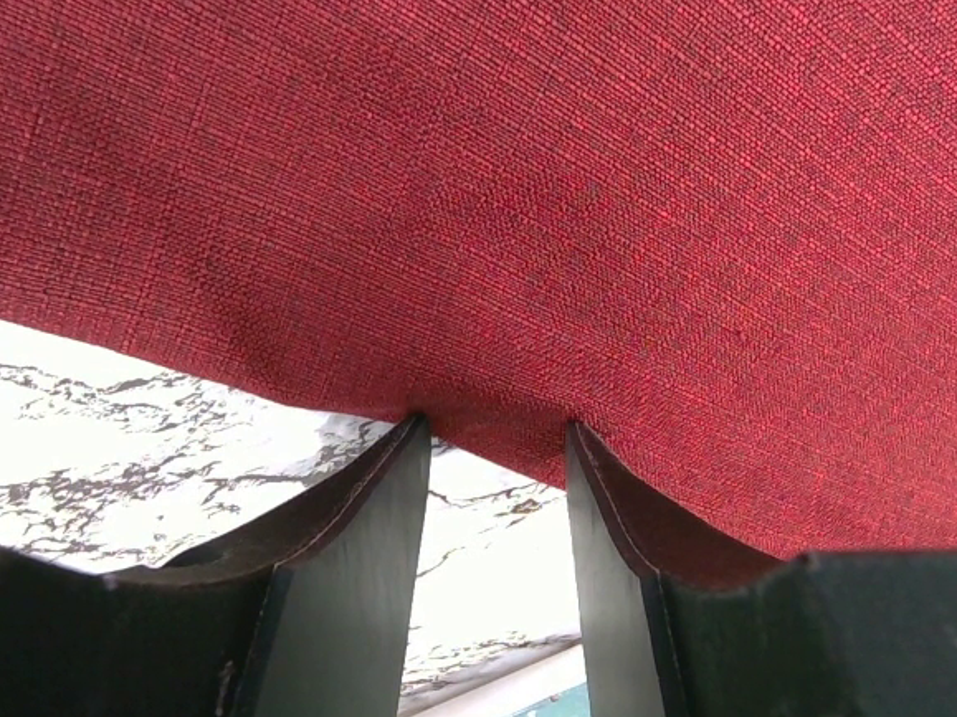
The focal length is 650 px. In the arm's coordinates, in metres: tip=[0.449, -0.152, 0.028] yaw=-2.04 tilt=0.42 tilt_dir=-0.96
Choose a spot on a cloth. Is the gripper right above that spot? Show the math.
Cloth: at (701, 205)
Going straight down, the gripper lands at: (484, 421)
Gap right in the image ≈ 0.048 m
Gap up in the image ≈ 0.049 m
Image right, in the arm's axes = (cos(yaw), sin(yaw)) = (cos(-2.04), sin(-2.04)) = (-0.452, -0.892)
Image up, in the arm's axes = (-sin(yaw), cos(yaw)) = (0.892, -0.452)
Move = gap right × image right + gap up × image up = 0.048 × (-0.452, -0.892) + 0.049 × (0.892, -0.452) = (0.022, -0.065) m
New position = tip + move = (0.449, -0.152) + (0.022, -0.065) = (0.471, -0.217) m
Distance to move = √(0.022² + (-0.065)²) = 0.069 m
Lined up (within 0.02 m)? 0.069 ≥ 0.02, so no
